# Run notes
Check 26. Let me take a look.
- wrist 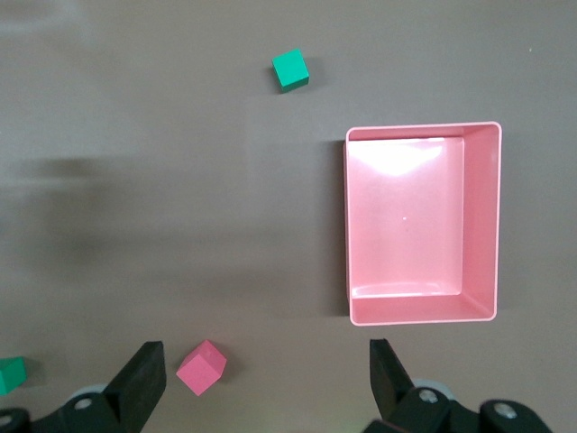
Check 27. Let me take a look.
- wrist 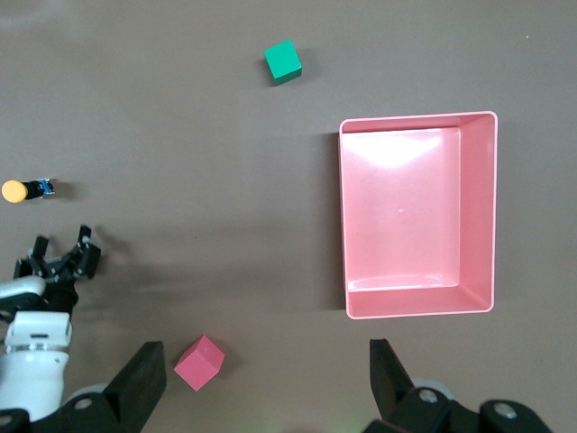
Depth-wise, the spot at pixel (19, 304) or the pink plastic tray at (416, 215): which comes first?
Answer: For the spot at pixel (19, 304) versus the pink plastic tray at (416, 215), closer to the camera is the spot at pixel (19, 304).
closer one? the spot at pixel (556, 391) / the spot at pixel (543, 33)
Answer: Of the two, the spot at pixel (556, 391) and the spot at pixel (543, 33), the one nearest the camera is the spot at pixel (543, 33).
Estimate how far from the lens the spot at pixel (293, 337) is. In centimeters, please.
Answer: The image puts the spot at pixel (293, 337) at a depth of 68.8 cm.
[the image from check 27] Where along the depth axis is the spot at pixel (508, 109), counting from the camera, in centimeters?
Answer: The camera depth at the spot at pixel (508, 109) is 62.0 cm.
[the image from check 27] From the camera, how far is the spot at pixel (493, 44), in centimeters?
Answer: From the lens, the spot at pixel (493, 44) is about 60.4 cm away.
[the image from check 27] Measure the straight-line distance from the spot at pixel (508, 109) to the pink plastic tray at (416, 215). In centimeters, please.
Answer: The spot at pixel (508, 109) and the pink plastic tray at (416, 215) sit about 24.6 cm from each other.
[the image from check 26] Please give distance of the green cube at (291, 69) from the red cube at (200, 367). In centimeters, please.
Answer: A string stretched from the green cube at (291, 69) to the red cube at (200, 367) would measure 54.6 cm.
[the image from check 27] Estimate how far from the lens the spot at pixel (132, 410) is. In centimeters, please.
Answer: Looking through the camera, the spot at pixel (132, 410) is about 11.9 cm away.
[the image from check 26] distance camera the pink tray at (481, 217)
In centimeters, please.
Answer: The distance between the lens and the pink tray at (481, 217) is 59.7 cm.
